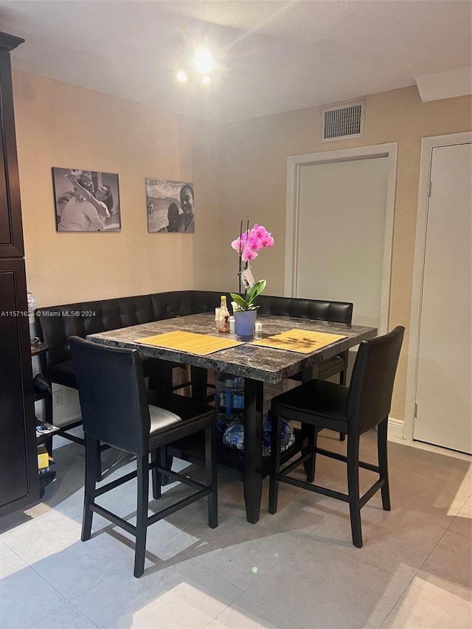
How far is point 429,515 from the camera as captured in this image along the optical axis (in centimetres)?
240

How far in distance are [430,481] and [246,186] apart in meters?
2.78

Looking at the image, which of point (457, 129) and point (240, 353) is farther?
point (457, 129)

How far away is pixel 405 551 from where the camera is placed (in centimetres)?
212

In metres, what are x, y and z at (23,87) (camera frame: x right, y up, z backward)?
(-1.34, 1.43, -2.89)

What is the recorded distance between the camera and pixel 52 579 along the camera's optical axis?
1.95 meters

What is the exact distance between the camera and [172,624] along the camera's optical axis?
1726mm

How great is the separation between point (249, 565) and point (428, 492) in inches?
47.7

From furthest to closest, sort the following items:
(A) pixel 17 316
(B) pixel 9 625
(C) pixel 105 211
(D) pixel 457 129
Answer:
(C) pixel 105 211
(D) pixel 457 129
(A) pixel 17 316
(B) pixel 9 625

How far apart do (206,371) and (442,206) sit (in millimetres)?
1915

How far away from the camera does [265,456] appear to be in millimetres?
2551

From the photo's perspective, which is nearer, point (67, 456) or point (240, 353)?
point (240, 353)

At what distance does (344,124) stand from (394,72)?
0.61 metres

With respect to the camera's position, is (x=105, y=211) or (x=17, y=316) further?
(x=105, y=211)

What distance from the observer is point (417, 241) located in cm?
316

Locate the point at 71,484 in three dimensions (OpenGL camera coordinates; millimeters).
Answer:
(-976, -1009, -2727)

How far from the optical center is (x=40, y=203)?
10.1 ft

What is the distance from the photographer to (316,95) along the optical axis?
10.9 feet

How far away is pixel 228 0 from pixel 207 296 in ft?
7.75

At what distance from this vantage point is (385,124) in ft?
10.7

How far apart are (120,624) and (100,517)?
0.73 m

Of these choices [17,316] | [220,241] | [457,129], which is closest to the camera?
[17,316]

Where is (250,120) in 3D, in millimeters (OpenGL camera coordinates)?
(125, 1689, -3990)
